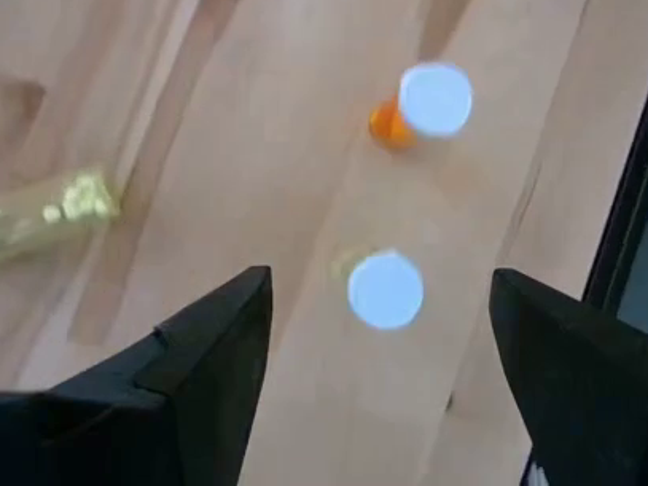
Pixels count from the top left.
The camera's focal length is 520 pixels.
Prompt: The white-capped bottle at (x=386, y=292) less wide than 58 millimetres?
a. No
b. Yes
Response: b

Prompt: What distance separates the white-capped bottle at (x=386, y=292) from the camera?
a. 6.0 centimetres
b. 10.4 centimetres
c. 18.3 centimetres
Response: c

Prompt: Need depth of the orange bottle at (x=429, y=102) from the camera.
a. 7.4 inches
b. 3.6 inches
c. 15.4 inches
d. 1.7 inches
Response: a

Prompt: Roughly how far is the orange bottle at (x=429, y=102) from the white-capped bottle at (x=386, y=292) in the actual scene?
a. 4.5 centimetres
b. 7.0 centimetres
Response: b

